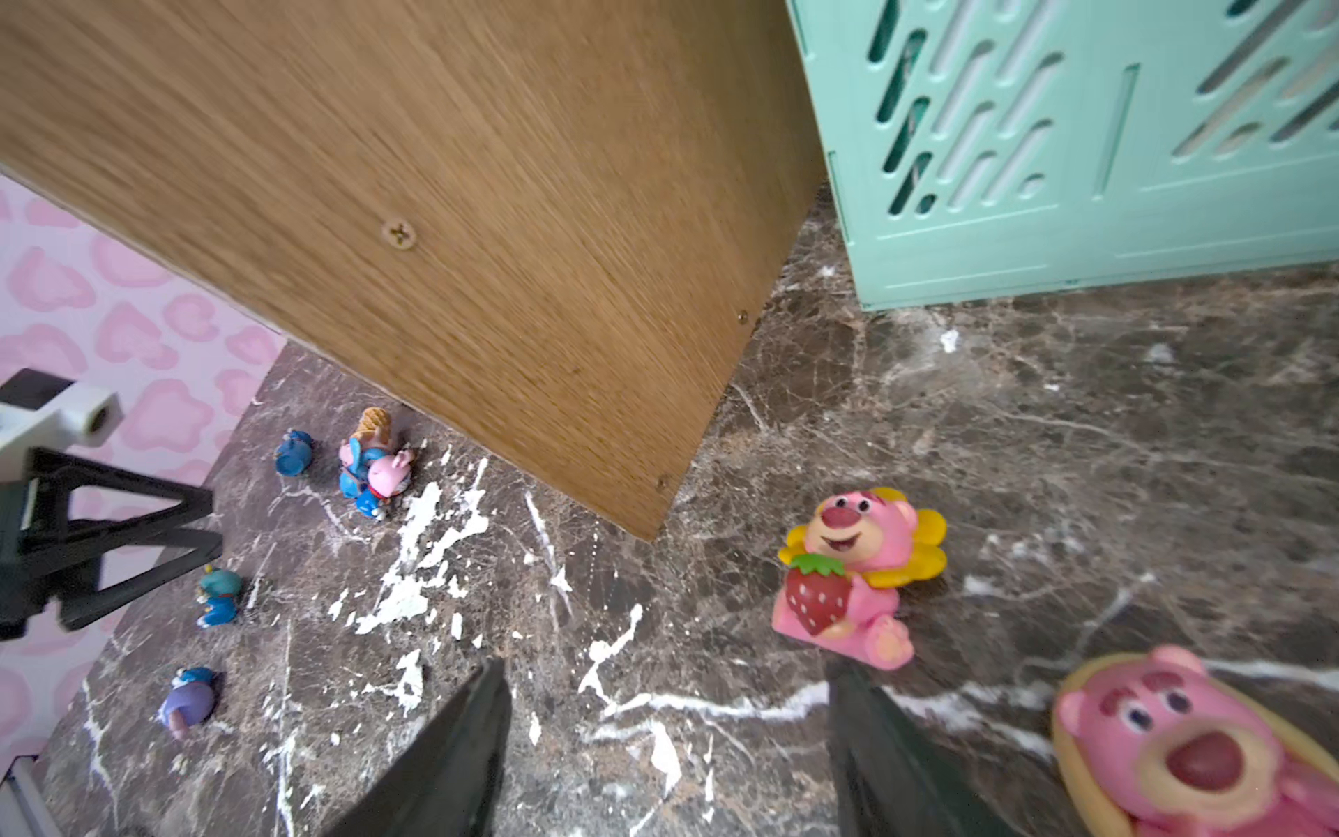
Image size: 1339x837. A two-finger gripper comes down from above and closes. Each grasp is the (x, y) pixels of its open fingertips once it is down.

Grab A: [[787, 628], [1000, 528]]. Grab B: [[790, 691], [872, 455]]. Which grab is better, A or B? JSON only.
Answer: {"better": "B", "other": "slips"}

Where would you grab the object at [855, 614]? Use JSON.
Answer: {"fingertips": [[803, 492], [917, 704]]}

